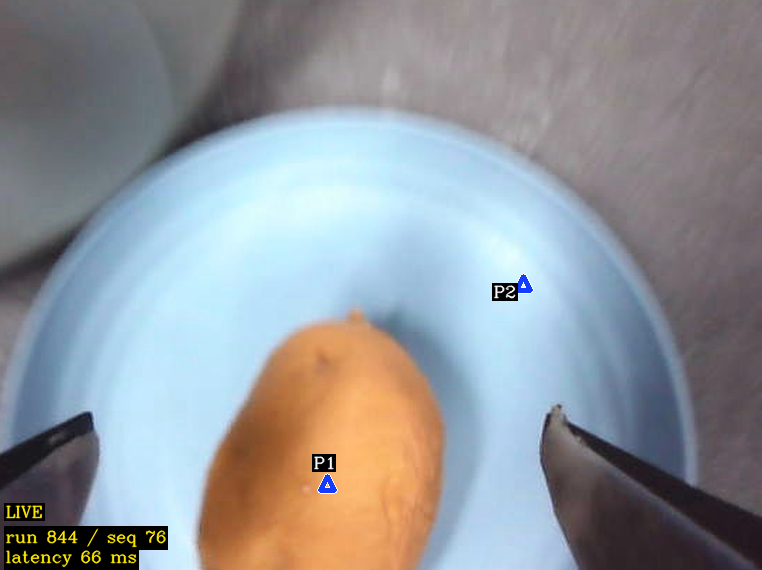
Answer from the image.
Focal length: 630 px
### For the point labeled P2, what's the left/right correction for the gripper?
right: 6.6 centimetres

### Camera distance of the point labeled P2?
roughly 20.7 centimetres

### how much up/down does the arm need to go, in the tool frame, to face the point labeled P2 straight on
up: 0.5 centimetres

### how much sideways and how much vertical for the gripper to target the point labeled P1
right: 0.1 centimetres, then down: 1.9 centimetres

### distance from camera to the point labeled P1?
roughly 14.7 centimetres

